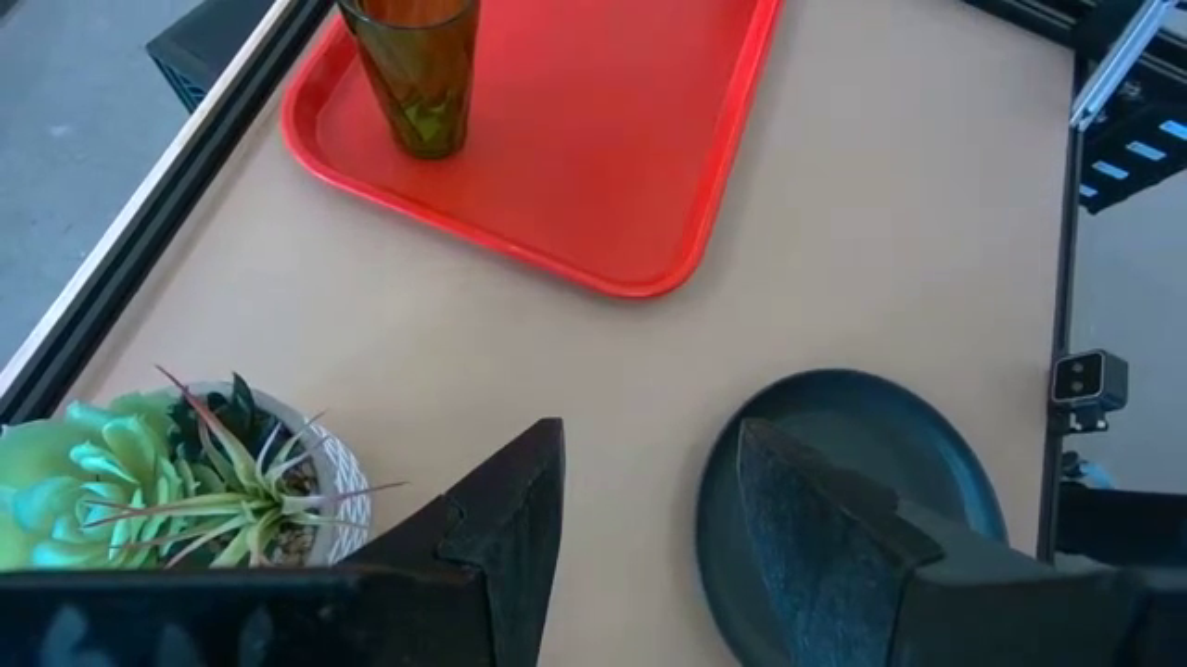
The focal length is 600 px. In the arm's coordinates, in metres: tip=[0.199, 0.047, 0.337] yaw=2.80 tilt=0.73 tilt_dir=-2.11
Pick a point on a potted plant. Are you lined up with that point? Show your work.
Potted plant: at (188, 478)
Where the gripper would land if it went straight down: (531, 535)
Offset right in the image ≈ -0.161 m
Offset up in the image ≈ 0.015 m
Image right, in the arm's axes = (cos(yaw), sin(yaw)) = (cos(2.80), sin(2.80)) = (-0.942, 0.335)
Image up, in the arm's axes = (-sin(yaw), cos(yaw)) = (-0.335, -0.942)
Move = offset right · image right + offset up · image up = -0.161 · (-0.942, 0.335) + 0.015 · (-0.335, -0.942) = (0.147, -0.068) m
Goal = tip + move = (0.199, 0.047) + (0.147, -0.068) = (0.346, -0.021) m
Distance to move = √(0.147² + (-0.068)²) = 0.162 m
Lined up (within 0.02 m)? 0.162 ≥ 0.02, so no
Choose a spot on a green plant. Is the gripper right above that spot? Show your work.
Green plant: at (232, 517)
Where the gripper would land if it went straight down: (531, 535)
Offset right in the image ≈ -0.141 m
Offset up in the image ≈ -0.001 m
Image right, in the arm's axes = (cos(yaw), sin(yaw)) = (cos(2.80), sin(2.80)) = (-0.942, 0.335)
Image up, in the arm's axes = (-sin(yaw), cos(yaw)) = (-0.335, -0.942)
Move = offset right · image right + offset up · image up = -0.141 · (-0.942, 0.335) + (-0.001) · (-0.335, -0.942) = (0.133, -0.046) m
Goal = tip + move = (0.199, 0.047) + (0.133, -0.046) = (0.332, 0.001) m
Distance to move = √(0.133² + (-0.046)²) = 0.141 m
Lined up (within 0.02 m)? 0.141 ≥ 0.02, so no
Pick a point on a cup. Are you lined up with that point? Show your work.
Cup: at (414, 34)
Where the gripper would land if it went straight down: (531, 535)
Offset right in the image ≈ -0.092 m
Offset up in the image ≈ 0.283 m
Image right, in the arm's axes = (cos(yaw), sin(yaw)) = (cos(2.80), sin(2.80)) = (-0.942, 0.335)
Image up, in the arm's axes = (-sin(yaw), cos(yaw)) = (-0.335, -0.942)
Move = offset right · image right + offset up · image up = -0.092 · (-0.942, 0.335) + 0.283 · (-0.335, -0.942) = (-0.008, -0.297) m
Goal = tip + move = (0.199, 0.047) + (-0.008, -0.297) = (0.191, -0.250) m
Distance to move = √((-0.008)² + (-0.297)²) = 0.297 m
Lined up (within 0.02 m)? 0.297 ≥ 0.02, so no
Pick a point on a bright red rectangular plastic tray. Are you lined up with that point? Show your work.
Bright red rectangular plastic tray: at (579, 186)
Where the gripper would land if it went straight down: (531, 535)
Offset right in the image ≈ 0.029 m
Offset up in the image ≈ 0.285 m
Image right, in the arm's axes = (cos(yaw), sin(yaw)) = (cos(2.80), sin(2.80)) = (-0.942, 0.335)
Image up, in the arm's axes = (-sin(yaw), cos(yaw)) = (-0.335, -0.942)
Move = offset right · image right + offset up · image up = 0.029 · (-0.942, 0.335) + 0.285 · (-0.335, -0.942) = (-0.123, -0.259) m
Goal = tip + move = (0.199, 0.047) + (-0.123, -0.259) = (0.076, -0.212) m
Distance to move = √((-0.123)² + (-0.259)²) = 0.287 m
Lined up (within 0.02 m)? 0.287 ≥ 0.02, so no
